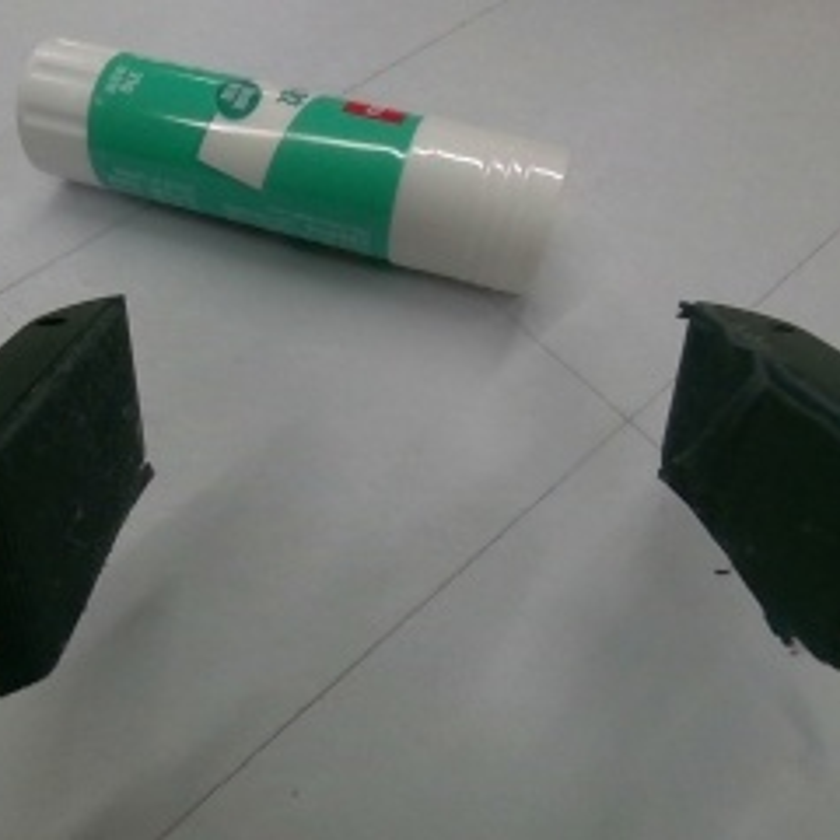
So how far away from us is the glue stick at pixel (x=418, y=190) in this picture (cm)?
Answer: Around 12.5 centimetres.
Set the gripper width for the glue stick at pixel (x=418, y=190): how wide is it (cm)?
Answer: Something like 2.3 centimetres.
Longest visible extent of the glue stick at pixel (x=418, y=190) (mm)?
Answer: My estimate is 96 millimetres.
